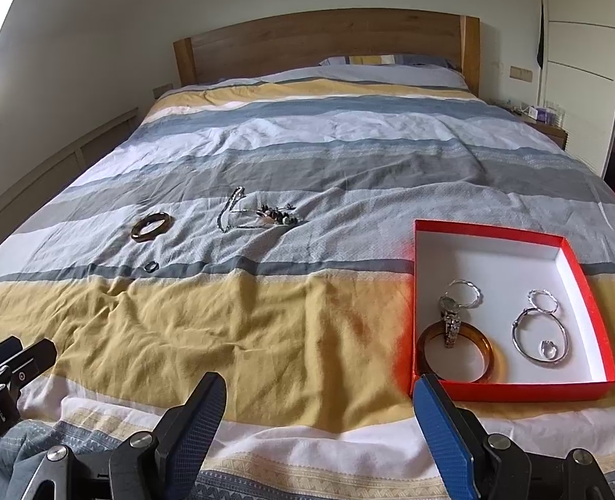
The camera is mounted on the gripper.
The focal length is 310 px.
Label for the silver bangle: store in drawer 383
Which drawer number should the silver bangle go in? The silver bangle should go in drawer 383.
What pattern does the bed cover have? Striped
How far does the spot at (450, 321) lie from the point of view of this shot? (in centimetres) 26.4 cm.
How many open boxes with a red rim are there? Just one
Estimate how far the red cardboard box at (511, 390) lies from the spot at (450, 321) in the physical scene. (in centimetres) 9.0 cm.
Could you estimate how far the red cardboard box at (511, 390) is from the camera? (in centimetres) 18.6 cm.
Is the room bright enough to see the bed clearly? Yes, the room is well lit and the bed is easy to see.
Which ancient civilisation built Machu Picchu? Machu Picchu was built by the Inca.
